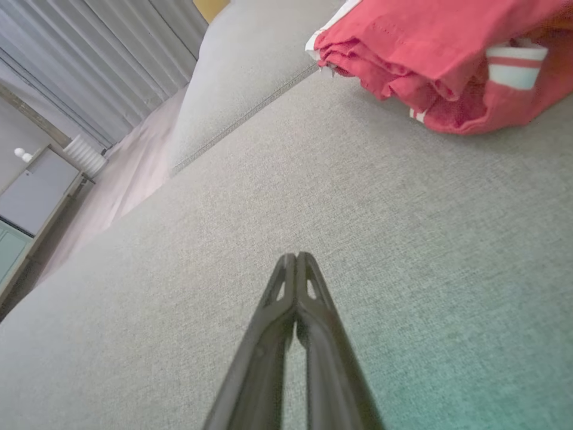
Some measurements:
Taking depth into account, point (425, 373) and point (31, 132) are 3.81 metres apart.
The depth offset of point (31, 132) relative to point (237, 278) is 2.66 metres.
Seen from the camera, point (11, 217) lies at a depth of 2.00 metres.
The z-distance from the camera to point (425, 373) is 0.11 metres.
